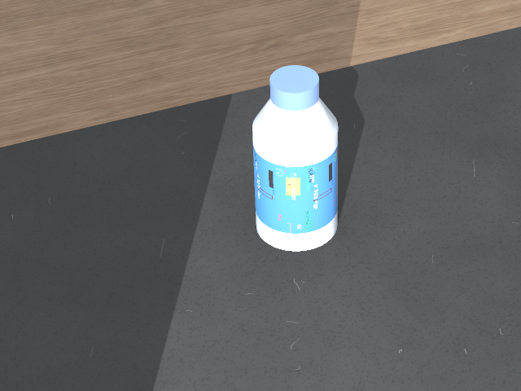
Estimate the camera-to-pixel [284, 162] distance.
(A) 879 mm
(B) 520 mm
(A) 879 mm
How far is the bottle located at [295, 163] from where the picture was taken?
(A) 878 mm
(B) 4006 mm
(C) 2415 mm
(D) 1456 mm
(A) 878 mm
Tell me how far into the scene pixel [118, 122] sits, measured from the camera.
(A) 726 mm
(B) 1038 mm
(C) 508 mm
(B) 1038 mm
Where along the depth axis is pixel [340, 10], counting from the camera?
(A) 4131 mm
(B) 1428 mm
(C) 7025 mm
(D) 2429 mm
(D) 2429 mm
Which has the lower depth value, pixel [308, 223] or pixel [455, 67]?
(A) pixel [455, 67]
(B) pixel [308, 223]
(B) pixel [308, 223]
